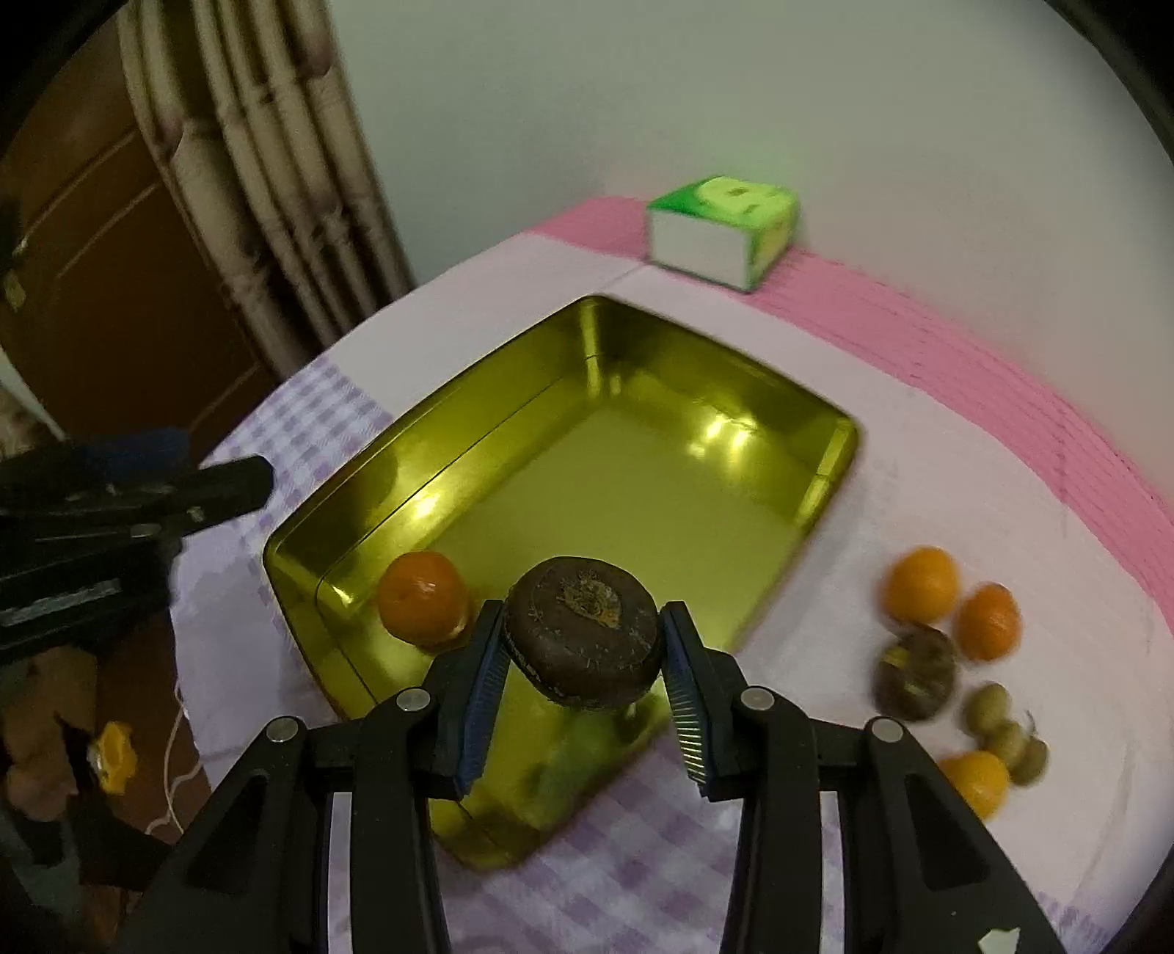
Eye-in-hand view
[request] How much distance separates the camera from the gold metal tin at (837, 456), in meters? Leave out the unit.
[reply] 0.199
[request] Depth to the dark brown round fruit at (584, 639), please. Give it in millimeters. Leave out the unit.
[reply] 91
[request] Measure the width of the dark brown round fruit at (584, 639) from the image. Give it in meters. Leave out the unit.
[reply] 0.037
